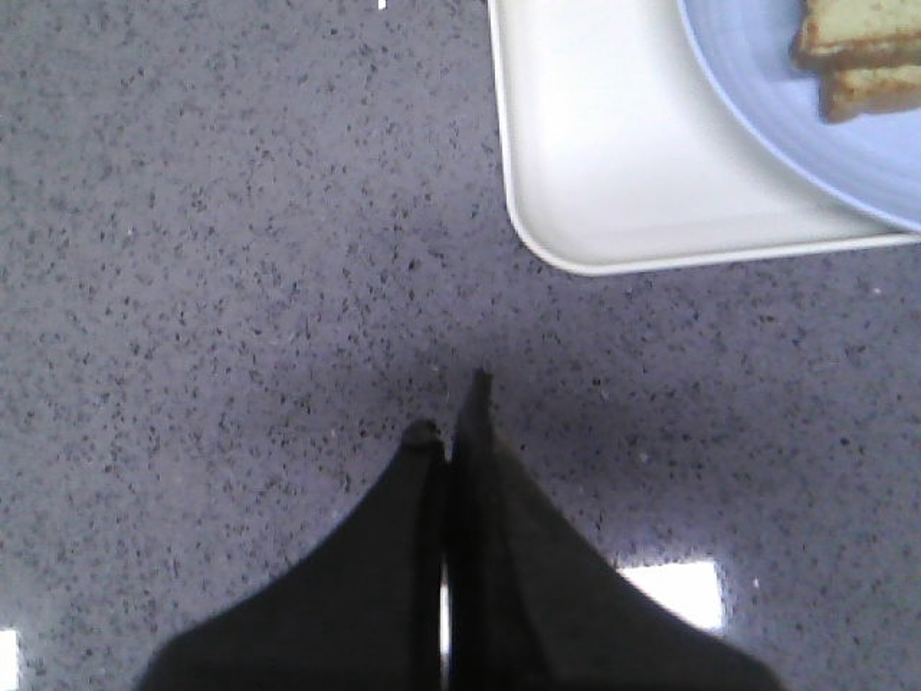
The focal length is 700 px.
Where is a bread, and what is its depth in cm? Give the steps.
Pixel: (878, 89)
Opposite edges: (870, 68), (873, 111)
Size in pixels = sqrt((873 - 870)^2 + (111 - 68)^2) = 43 px
Actual size ≈ 1.6 cm
Depth = focal length * actual size / size in pixels = 700 * 1.6 / 43 = 26.0 cm
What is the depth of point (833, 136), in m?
0.273
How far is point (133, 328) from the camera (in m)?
0.294
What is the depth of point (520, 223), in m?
0.270
